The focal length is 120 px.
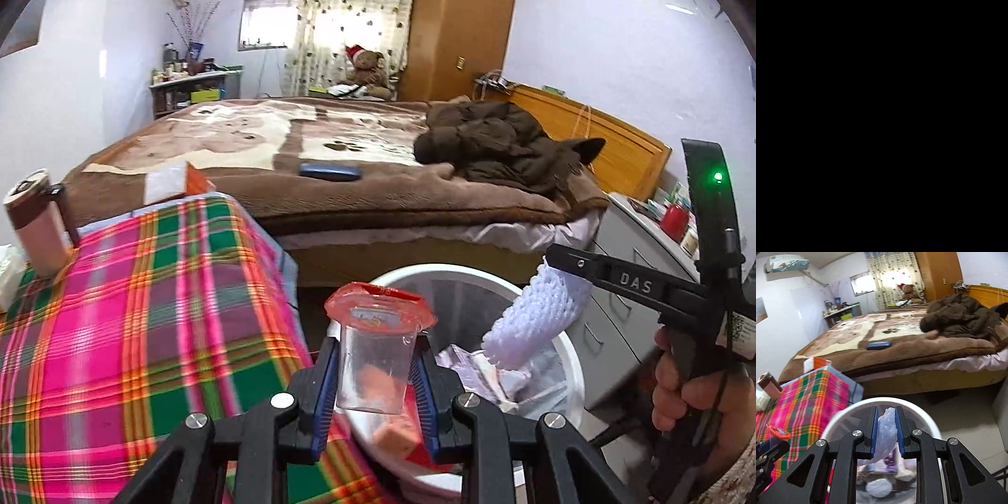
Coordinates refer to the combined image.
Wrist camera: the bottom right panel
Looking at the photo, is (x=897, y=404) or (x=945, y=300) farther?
(x=945, y=300)

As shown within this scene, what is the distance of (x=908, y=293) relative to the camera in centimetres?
186.5

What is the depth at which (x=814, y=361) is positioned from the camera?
1.610 ft

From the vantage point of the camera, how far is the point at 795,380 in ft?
1.55

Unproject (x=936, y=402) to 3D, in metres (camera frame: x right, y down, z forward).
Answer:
(0.382, 0.172, 0.767)

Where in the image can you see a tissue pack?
(759, 401)

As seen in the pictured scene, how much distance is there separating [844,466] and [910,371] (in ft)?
1.62

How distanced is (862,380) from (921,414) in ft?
1.33

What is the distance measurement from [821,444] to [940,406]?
0.82 metres

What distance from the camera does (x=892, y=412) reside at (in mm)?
118

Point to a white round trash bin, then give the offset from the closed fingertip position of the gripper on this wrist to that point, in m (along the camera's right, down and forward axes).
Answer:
[928, 416], offset (0.080, 0.030, 0.068)

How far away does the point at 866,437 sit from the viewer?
74 millimetres

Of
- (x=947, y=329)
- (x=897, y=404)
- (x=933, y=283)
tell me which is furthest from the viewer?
(x=933, y=283)

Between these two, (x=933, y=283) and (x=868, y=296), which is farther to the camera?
(x=868, y=296)

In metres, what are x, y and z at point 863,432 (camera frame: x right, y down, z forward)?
(-0.013, 0.039, 0.079)

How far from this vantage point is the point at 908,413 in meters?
0.24

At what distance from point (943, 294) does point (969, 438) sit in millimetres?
1795

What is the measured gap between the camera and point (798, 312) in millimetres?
1409

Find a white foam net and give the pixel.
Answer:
(886, 434)

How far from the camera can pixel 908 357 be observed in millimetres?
490
